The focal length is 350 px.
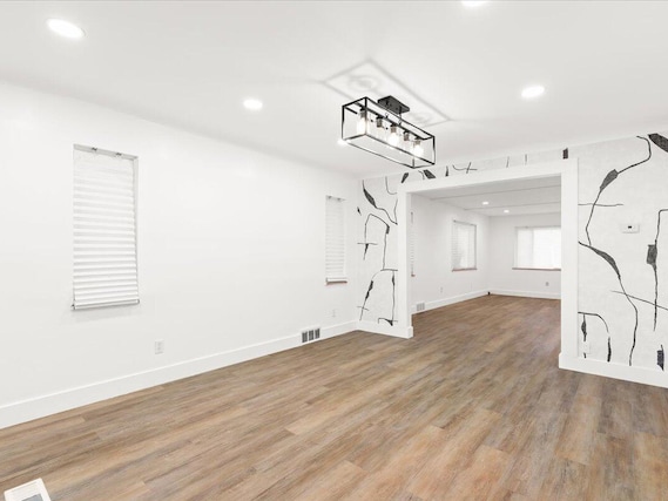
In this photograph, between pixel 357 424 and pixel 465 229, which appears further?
pixel 465 229

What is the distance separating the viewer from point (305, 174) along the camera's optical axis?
514 cm

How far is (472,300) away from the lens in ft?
30.7

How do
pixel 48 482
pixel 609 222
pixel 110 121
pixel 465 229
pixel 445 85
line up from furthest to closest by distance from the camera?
1. pixel 465 229
2. pixel 609 222
3. pixel 110 121
4. pixel 445 85
5. pixel 48 482

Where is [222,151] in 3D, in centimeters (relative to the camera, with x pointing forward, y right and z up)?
(410, -129, 114)

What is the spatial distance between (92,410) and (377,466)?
2.40 m

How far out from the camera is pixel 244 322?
14.1 ft

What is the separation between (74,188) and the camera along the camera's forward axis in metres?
3.04

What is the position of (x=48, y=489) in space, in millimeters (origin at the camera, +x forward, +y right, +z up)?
(1978, -1595, -1339)

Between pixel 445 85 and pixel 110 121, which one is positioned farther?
pixel 110 121

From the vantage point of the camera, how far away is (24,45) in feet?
7.21

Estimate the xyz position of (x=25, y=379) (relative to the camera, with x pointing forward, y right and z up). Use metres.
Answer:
(2.73, -2.38, -1.00)

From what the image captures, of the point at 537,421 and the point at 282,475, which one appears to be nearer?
the point at 282,475

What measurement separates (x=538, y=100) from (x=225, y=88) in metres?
2.54

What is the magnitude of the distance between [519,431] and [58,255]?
386cm

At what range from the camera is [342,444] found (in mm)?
2444

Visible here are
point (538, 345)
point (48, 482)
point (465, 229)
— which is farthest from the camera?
point (465, 229)

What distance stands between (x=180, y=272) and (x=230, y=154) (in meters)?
1.51

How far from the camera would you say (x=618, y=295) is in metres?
3.76

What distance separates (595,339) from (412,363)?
2.00 metres

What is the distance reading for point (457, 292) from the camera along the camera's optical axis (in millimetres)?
9114

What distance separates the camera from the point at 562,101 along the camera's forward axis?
2.94m

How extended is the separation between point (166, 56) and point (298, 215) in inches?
114
